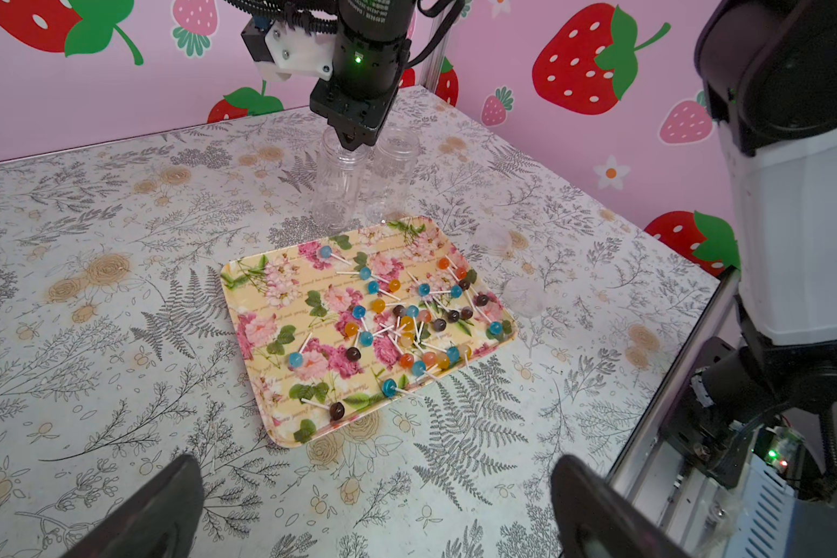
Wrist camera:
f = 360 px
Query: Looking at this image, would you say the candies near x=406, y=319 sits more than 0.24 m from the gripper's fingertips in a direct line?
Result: yes
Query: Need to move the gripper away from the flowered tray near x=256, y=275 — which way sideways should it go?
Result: right
